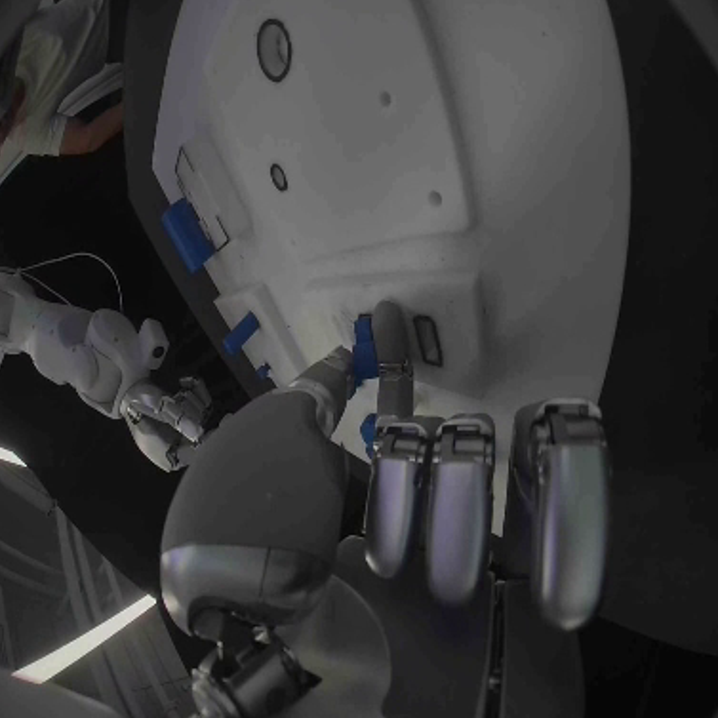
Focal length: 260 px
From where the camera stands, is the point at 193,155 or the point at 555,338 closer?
The point at 555,338
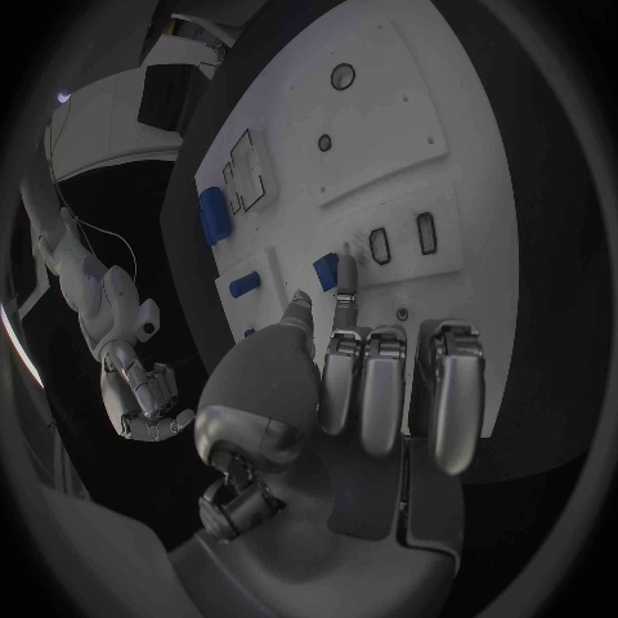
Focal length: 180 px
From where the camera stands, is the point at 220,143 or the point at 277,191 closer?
The point at 277,191
